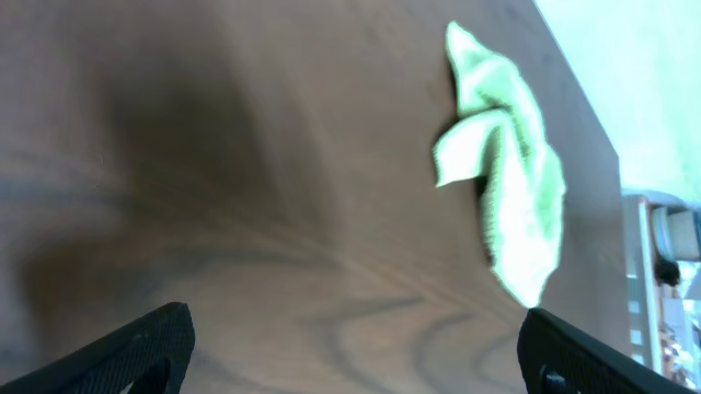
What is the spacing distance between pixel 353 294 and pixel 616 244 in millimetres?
836

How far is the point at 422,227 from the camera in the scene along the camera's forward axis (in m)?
0.300

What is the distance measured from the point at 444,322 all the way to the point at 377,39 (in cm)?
24.3

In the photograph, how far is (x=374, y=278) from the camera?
25.5 centimetres

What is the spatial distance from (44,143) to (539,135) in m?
0.421

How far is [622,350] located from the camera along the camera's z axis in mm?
752

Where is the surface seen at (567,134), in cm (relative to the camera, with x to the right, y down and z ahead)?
(38.3, -11.3, 63.0)

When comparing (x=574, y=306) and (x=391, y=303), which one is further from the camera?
(x=574, y=306)

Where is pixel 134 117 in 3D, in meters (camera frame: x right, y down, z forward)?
(-0.099, -0.036, 0.159)

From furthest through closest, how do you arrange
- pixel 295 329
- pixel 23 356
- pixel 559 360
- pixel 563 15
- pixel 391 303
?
pixel 563 15 > pixel 391 303 > pixel 295 329 > pixel 23 356 > pixel 559 360

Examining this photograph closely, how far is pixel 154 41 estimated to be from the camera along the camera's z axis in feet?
0.550

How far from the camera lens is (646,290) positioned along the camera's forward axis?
1032 millimetres

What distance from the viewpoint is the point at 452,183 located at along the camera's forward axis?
34.1cm

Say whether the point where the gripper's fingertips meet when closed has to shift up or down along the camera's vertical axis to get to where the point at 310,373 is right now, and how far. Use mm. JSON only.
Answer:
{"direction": "down", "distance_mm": 71}

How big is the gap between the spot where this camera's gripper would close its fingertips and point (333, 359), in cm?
14.5

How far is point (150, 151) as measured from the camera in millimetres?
162

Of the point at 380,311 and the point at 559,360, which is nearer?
the point at 559,360

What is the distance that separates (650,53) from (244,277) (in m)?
0.871

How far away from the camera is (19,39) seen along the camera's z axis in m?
0.135

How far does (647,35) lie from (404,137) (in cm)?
66.7

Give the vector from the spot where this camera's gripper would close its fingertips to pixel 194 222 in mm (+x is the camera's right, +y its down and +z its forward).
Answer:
(-76, -21, 78)

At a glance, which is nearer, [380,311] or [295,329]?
[295,329]

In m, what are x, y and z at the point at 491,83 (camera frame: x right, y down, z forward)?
(0.142, -0.117, 0.364)

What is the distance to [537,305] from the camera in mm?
453

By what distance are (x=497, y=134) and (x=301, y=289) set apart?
251 mm

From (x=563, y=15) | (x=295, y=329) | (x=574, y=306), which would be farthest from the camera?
(x=563, y=15)

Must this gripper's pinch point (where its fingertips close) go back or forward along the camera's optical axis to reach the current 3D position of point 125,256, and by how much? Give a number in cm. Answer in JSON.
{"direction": "forward", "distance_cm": 5.6}
